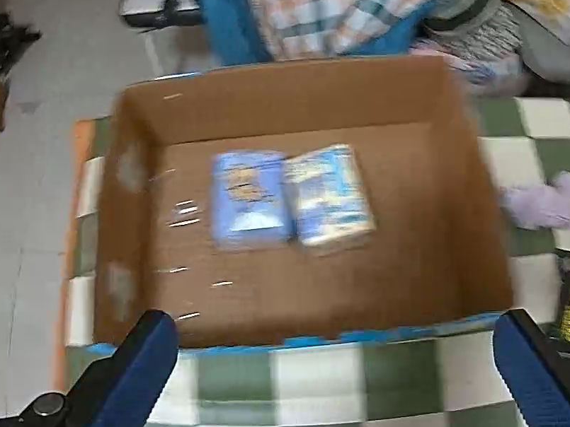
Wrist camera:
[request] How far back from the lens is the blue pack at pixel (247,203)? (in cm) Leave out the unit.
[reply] 41.9
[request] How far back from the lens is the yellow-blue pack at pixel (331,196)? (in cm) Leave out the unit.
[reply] 40.6
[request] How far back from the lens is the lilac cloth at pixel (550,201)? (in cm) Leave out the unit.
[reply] 42.2
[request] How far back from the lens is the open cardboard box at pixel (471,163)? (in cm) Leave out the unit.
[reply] 37.9
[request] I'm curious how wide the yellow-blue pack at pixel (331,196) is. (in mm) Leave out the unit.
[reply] 71
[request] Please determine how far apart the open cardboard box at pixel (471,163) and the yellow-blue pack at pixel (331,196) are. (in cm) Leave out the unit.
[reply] 13.3
